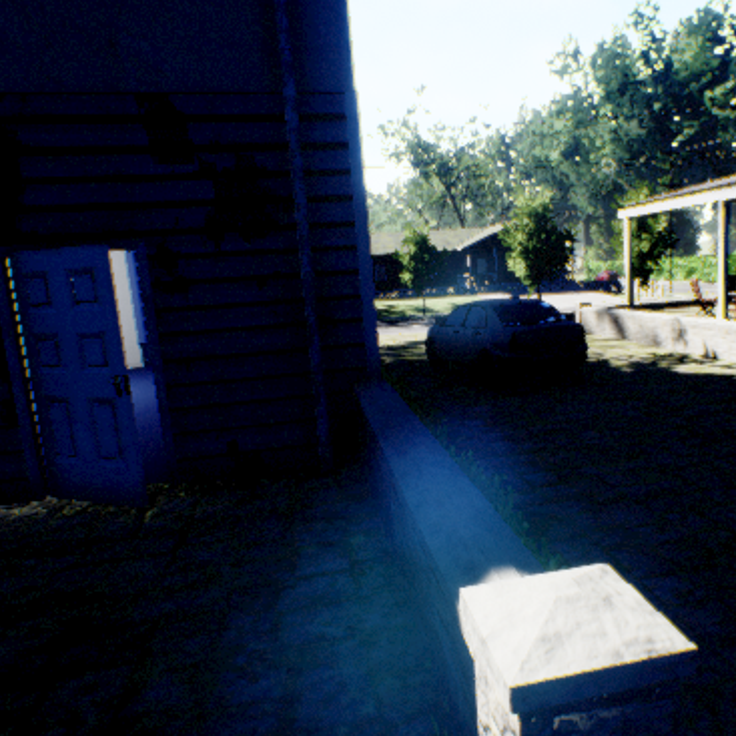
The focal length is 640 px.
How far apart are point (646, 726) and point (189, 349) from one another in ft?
17.8

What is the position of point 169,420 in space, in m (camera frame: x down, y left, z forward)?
(0.50, 1.80, 6.27)

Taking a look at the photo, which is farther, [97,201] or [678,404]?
[678,404]

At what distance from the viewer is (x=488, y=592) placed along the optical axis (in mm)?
1678

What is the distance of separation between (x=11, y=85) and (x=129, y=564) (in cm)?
407

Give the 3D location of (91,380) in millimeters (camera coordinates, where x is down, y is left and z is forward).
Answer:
(114, 2283, 5780)

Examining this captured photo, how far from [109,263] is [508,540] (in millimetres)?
4296

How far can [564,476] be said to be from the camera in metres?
6.88

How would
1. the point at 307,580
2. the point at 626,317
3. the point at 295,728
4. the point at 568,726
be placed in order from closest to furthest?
the point at 568,726 → the point at 295,728 → the point at 307,580 → the point at 626,317

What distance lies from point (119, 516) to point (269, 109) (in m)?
3.77

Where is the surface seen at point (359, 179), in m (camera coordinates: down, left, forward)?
(-1.76, 0.04, 6.14)

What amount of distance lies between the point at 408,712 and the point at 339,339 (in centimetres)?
405

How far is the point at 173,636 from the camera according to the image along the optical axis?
3.59 meters

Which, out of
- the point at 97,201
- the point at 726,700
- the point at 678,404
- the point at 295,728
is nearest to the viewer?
the point at 295,728

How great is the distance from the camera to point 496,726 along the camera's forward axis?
5.20 ft

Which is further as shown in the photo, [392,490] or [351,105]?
[351,105]

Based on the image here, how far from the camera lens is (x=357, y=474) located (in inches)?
240

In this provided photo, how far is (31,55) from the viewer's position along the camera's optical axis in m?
5.79

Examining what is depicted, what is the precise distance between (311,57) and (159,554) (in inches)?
173

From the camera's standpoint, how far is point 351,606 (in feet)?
12.0

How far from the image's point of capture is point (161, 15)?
5.83 metres

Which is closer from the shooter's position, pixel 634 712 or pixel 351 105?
pixel 634 712

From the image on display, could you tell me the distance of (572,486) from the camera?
21.5 feet
